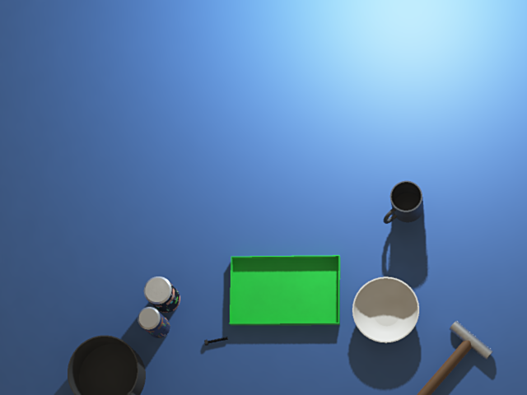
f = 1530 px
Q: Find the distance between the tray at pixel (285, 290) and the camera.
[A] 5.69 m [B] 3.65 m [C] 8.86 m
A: B
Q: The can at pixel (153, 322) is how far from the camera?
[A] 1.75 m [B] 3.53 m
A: B
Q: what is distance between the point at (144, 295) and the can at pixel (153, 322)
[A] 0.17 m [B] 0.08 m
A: B
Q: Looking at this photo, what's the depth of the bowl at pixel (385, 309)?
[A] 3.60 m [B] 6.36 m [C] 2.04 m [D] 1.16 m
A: A
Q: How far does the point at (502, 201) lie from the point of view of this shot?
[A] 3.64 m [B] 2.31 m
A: A
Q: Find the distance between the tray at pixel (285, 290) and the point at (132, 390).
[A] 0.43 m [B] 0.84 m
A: A
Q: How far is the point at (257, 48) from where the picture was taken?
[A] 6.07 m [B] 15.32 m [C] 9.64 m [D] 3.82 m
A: D
